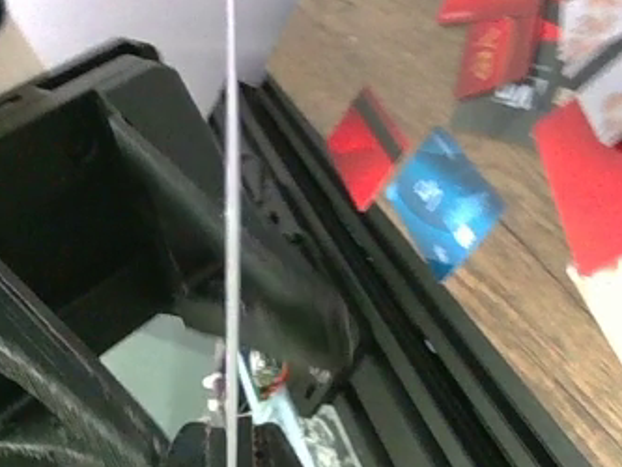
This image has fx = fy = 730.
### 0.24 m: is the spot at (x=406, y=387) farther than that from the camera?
Yes.

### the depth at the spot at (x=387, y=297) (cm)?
43.7 cm.

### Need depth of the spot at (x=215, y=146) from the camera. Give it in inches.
6.1 in.

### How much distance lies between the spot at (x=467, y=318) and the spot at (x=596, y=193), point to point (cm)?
8.6 cm.

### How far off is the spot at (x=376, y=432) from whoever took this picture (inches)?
16.2 in.

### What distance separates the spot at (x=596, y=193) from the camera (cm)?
32.7 cm.

